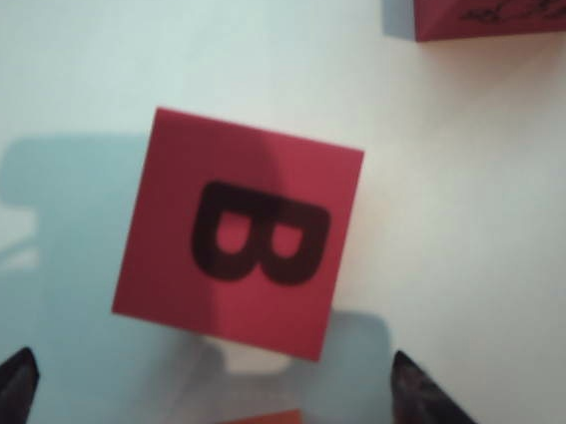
**Question:** The block at pixel (241, 218): how wide?
**Answer:** Approximately 51 millimetres.

